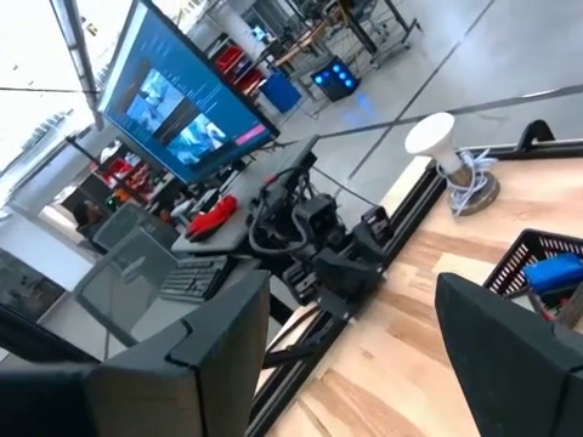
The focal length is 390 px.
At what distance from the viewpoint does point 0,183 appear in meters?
4.596

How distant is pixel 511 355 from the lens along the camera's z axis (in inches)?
2.71

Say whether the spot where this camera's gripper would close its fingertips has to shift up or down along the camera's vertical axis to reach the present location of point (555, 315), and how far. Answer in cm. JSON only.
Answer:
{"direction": "down", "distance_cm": 9.9}

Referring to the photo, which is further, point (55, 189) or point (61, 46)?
point (55, 189)

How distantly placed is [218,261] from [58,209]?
14.386 feet

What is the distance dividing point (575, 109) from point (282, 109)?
4.037 meters

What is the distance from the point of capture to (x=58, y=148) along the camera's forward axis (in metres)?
4.730

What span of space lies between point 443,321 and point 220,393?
0.192ft

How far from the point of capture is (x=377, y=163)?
3.196m

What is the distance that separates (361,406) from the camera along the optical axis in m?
0.595

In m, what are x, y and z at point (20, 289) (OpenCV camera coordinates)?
(-3.142, 0.827, 4.765)

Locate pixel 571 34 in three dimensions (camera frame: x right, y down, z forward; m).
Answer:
(1.952, -1.284, 2.609)

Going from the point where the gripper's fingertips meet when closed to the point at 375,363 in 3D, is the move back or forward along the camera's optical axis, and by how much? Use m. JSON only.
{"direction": "forward", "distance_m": 0.523}

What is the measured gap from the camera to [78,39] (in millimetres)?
3522

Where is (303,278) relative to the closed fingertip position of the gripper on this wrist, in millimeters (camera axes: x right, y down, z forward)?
(-1, 64, 439)

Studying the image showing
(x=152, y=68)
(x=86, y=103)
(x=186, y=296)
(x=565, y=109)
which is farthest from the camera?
(x=86, y=103)

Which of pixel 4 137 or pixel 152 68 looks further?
pixel 4 137

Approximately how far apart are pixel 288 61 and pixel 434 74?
7.427ft

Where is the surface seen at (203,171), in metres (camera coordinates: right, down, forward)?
(-0.301, -0.161, 1.389)

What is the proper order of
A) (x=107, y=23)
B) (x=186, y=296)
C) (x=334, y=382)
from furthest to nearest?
1. (x=107, y=23)
2. (x=186, y=296)
3. (x=334, y=382)

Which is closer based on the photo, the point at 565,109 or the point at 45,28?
the point at 565,109

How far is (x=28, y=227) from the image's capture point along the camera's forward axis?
474.8 cm

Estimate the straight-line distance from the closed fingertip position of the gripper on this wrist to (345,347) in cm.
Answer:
64.7

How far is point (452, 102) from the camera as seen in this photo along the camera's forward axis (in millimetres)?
3152

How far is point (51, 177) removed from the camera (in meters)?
4.759

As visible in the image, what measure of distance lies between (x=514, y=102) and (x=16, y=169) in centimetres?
504.0

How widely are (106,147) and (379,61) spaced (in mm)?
3623
